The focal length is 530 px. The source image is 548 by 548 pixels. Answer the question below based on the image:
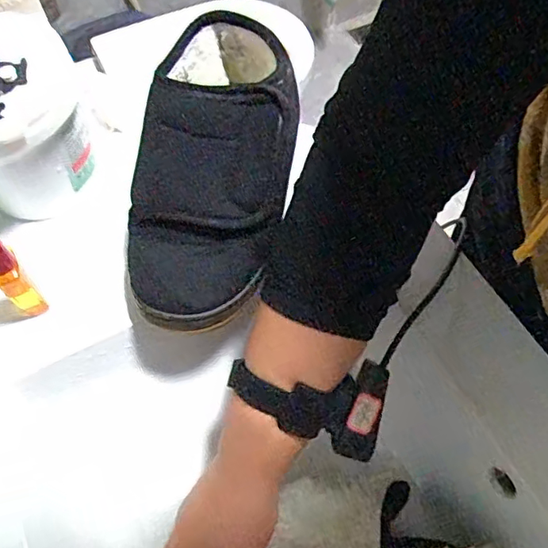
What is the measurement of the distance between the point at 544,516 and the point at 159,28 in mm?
1136

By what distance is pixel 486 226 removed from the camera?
40.4 centimetres

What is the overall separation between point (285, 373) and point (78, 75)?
41.12 inches

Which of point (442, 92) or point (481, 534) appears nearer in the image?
point (442, 92)

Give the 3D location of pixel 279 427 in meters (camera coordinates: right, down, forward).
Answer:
(0.004, 0.104, 0.361)

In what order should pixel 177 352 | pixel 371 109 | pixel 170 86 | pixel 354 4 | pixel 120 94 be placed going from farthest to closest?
pixel 354 4, pixel 120 94, pixel 177 352, pixel 170 86, pixel 371 109

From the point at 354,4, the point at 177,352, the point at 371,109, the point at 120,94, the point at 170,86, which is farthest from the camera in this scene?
the point at 354,4

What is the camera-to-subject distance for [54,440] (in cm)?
43.0

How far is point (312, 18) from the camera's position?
159.5 cm

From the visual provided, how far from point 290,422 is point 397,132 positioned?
0.694ft

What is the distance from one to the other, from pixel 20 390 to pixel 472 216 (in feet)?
1.23

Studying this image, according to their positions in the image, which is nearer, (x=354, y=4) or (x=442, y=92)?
(x=442, y=92)

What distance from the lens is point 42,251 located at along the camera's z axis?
1.530 feet

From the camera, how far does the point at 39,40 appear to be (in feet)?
3.40

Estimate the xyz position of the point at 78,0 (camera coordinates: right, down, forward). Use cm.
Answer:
(-45.4, -63.7, 120.9)

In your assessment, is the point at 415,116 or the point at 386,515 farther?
the point at 386,515

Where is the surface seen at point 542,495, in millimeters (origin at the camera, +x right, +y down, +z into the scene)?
(195, 161, 395)

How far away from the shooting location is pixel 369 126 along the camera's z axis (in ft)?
1.18

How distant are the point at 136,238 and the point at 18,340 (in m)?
0.13

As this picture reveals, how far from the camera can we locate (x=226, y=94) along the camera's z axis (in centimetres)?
39.2

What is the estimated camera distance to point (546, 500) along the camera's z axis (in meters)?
0.39

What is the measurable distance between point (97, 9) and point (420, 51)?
119.1 cm

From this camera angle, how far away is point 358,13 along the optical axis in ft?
5.66
